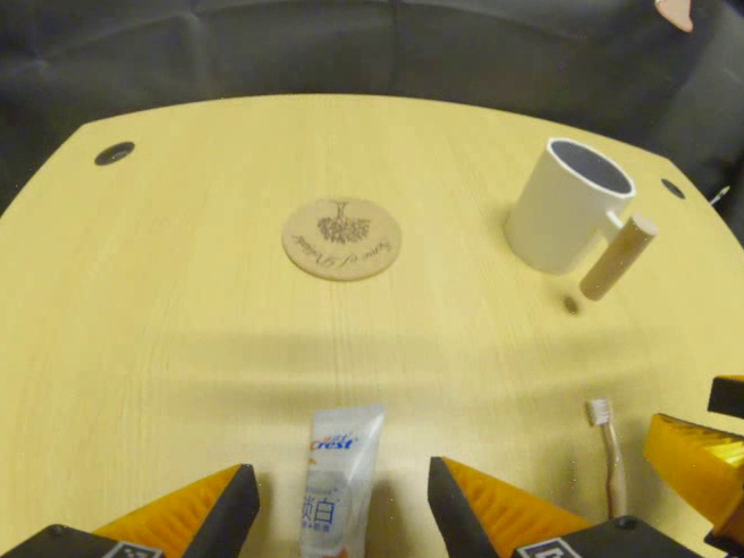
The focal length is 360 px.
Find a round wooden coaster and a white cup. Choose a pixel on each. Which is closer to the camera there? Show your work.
Round wooden coaster: pixel (340, 231), depth ≈ 29.5 cm
White cup: pixel (577, 194), depth ≈ 21.5 cm
Compare the depths: 21.5 < 29.5
Closer to the camera: white cup
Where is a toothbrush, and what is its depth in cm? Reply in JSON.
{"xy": [598, 407], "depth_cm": 20.3}
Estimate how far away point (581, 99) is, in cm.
49.5
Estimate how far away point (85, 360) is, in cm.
21.6
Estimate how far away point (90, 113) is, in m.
0.549
